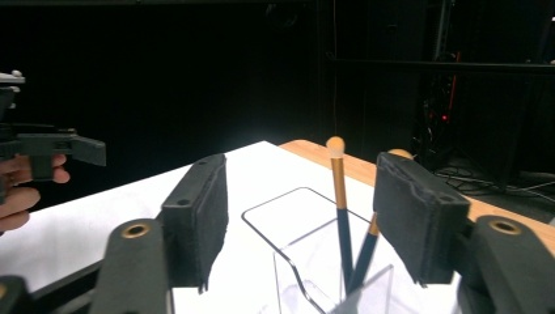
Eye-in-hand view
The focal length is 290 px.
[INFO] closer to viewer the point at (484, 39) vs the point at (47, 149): point at (47, 149)
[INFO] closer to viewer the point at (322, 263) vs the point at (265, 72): point at (322, 263)
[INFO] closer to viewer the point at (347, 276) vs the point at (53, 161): point at (347, 276)
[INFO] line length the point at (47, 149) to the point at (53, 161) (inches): 0.8
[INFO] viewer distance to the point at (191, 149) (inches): 43.0
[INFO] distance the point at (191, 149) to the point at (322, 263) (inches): 38.0
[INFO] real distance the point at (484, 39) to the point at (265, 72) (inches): 48.5
